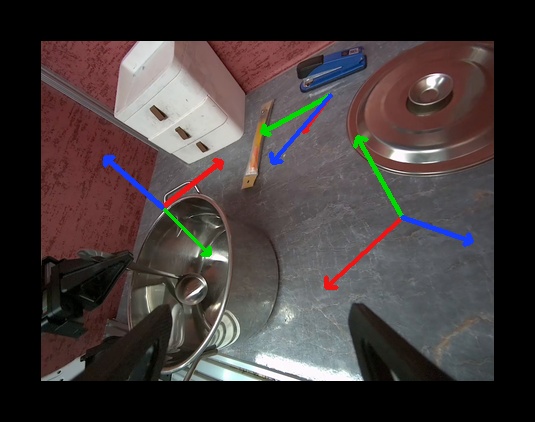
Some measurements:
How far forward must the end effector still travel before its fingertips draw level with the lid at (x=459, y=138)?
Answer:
24.6 cm
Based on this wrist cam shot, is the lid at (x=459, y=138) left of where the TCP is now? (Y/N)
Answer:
N
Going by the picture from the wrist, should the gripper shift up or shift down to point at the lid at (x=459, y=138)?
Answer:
up
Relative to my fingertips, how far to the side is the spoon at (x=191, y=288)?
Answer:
left by 15.2 cm
